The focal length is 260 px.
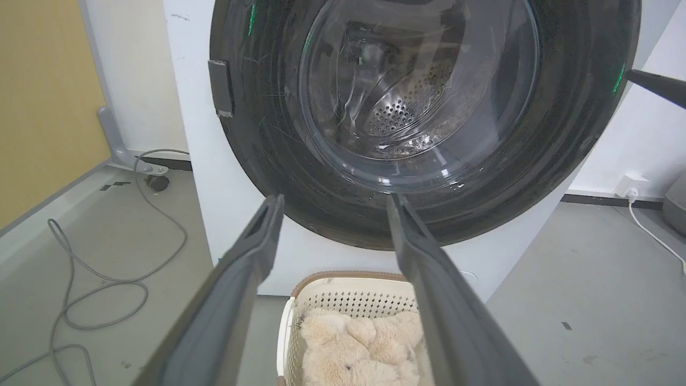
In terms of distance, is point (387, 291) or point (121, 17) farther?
point (121, 17)

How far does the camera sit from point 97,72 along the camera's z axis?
2.518 feet

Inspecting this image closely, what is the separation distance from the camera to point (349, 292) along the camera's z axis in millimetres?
509

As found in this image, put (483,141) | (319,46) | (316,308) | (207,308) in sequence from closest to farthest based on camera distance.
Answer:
(207,308)
(319,46)
(483,141)
(316,308)

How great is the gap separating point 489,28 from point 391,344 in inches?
19.03

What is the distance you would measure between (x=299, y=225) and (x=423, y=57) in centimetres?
32.6

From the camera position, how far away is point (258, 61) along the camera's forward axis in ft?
0.963

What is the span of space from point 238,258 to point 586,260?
1.141 metres

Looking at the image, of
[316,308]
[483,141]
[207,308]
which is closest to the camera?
[207,308]

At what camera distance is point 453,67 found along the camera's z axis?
360 millimetres

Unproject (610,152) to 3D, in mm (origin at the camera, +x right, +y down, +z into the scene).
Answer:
(1088, -141, 1014)

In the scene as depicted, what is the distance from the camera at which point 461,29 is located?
32.7 cm

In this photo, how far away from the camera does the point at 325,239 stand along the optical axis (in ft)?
1.566

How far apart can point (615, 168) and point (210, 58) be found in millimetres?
1520

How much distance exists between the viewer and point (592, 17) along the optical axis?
0.266 meters

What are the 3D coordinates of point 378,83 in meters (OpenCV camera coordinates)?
(0.052, -0.150, 0.380)

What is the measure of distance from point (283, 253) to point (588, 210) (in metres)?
1.314

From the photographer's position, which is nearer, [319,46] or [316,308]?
[319,46]

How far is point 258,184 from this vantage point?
371 millimetres

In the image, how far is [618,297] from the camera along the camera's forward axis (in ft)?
2.334

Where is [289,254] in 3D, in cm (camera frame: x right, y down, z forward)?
(-10.2, 12.8, 49.7)

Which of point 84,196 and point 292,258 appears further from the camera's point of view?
point 84,196

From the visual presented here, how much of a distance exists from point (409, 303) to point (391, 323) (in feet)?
0.209
